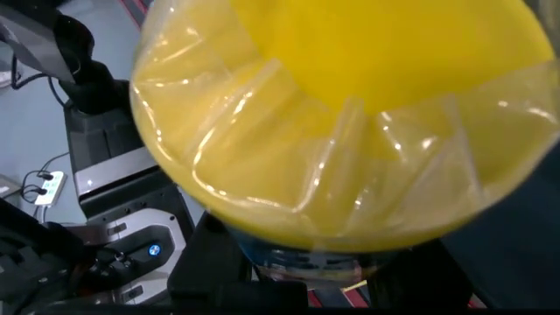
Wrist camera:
- Please estimate how far the point at (68, 192) lies from the point at (79, 147).
a) 270.0 cm b) 56.2 cm c) 123.2 cm
- c
- How much distance separates the camera from the point at (129, 167)?
a) 76.5 cm b) 22.6 cm c) 50.9 cm d) 33.9 cm
- c
- How far is the point at (129, 167) located from the point at (80, 264)?
a) 33.8 cm b) 18.6 cm c) 61.4 cm
- b
- What depth would a depth sensor at the camera report for the point at (80, 264)?
a) 150.5 cm b) 304.8 cm c) 74.4 cm d) 36.7 cm
- d
- Where along the depth axis is the point at (136, 192), counting from the camera?
a) 97.6 cm b) 50.6 cm
- b
- Quick one: depth of the point at (79, 147)?
a) 262.9 cm b) 90.9 cm c) 154.6 cm d) 53.5 cm
- d
- What is the direct line distance between the point at (100, 252) and the point at (136, 192)?
a) 22.4 cm b) 12.5 cm
- b
